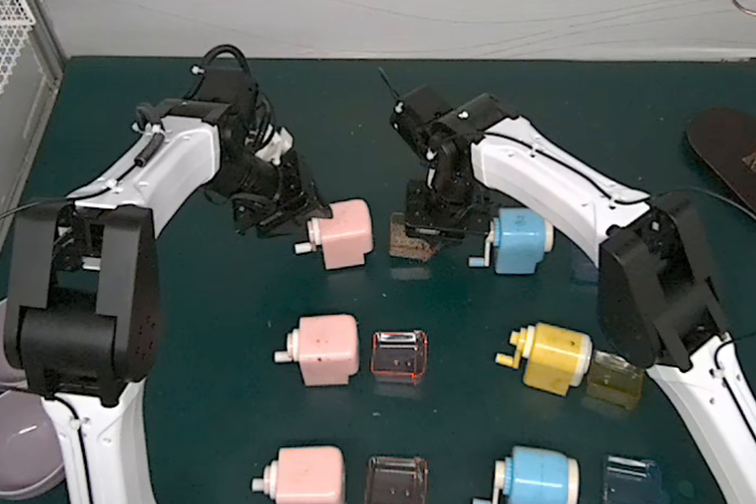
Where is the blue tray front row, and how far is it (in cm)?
(629, 486), 83.8 cm
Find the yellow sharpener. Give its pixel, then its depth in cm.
(555, 360), 85.2 cm
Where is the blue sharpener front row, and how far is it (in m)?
(535, 486), 0.759 m
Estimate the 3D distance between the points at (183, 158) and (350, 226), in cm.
33.0
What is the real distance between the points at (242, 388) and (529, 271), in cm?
37.6
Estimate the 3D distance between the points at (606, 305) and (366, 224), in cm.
37.6
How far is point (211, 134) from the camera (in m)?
0.716
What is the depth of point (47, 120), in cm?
118.0
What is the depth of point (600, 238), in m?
0.646
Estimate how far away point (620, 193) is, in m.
0.664
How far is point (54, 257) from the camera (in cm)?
54.7
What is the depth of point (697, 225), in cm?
64.8
